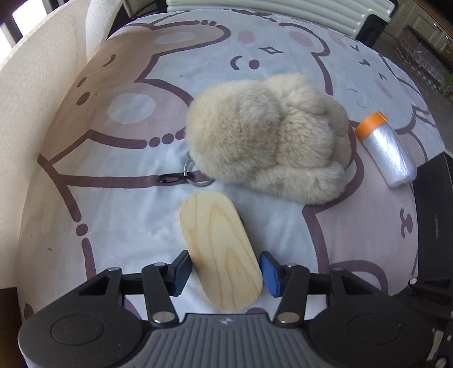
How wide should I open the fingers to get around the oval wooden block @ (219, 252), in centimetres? 4.1 centimetres
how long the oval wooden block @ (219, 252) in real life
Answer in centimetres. 8.8 centimetres
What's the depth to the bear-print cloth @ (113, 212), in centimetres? 17.5 centimetres
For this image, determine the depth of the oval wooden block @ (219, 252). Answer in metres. 0.140 metres
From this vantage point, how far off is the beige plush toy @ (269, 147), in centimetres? 13.6 centimetres
